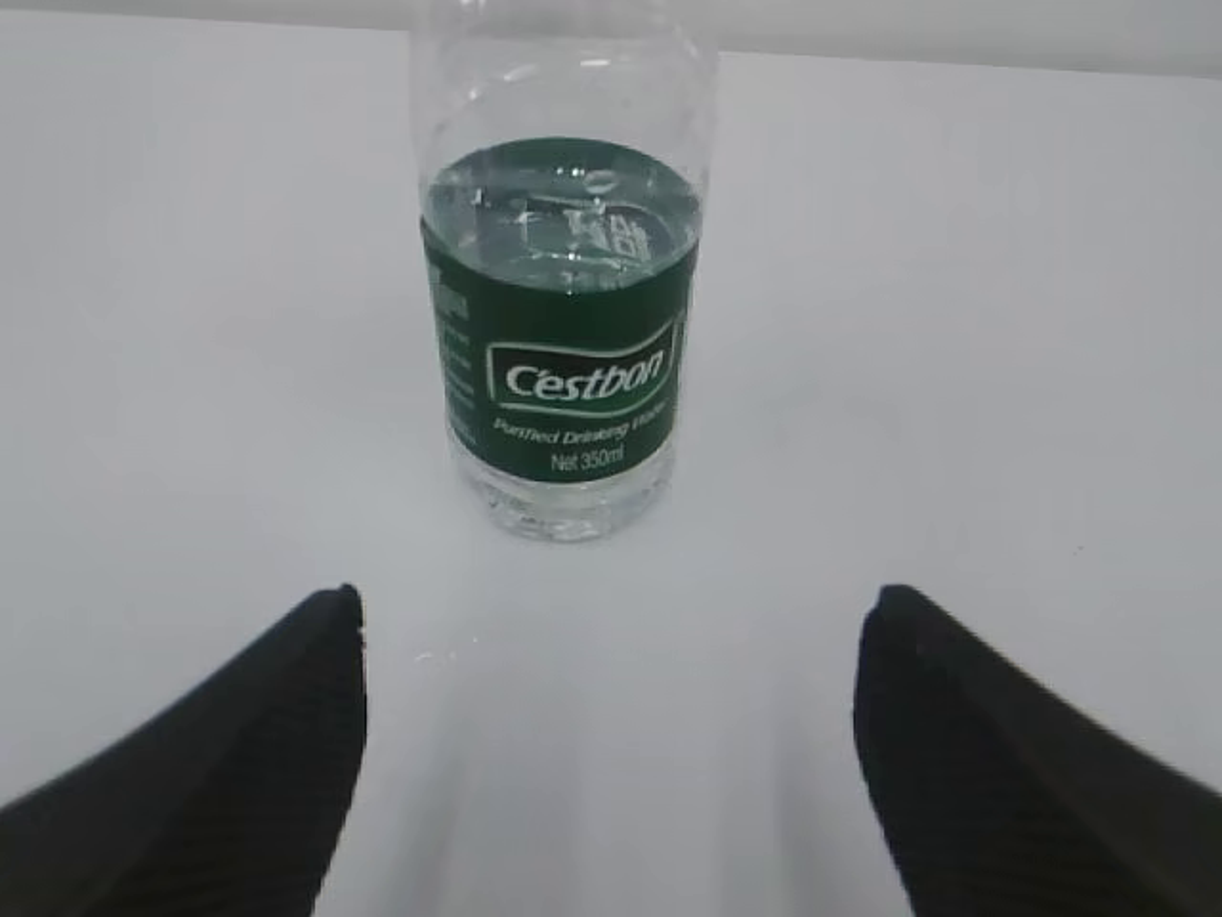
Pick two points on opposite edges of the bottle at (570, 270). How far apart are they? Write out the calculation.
Physical size: about 5.4 cm
Edge pixels: (430, 270), (694, 270)
Size in the image = 694 - 430 = 264 px
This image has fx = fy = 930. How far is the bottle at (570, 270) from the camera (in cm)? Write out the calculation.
Depth = focal length * physical size / size in the image = 930 * 5.4 / 264 = 19.0 cm
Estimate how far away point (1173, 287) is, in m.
0.317
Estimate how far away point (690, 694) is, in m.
0.205
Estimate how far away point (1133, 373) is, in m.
0.285
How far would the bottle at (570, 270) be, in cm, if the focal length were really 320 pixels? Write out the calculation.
Depth = focal length * physical size / size in the image = 320 * 5.4 / 264 = 6.5 cm
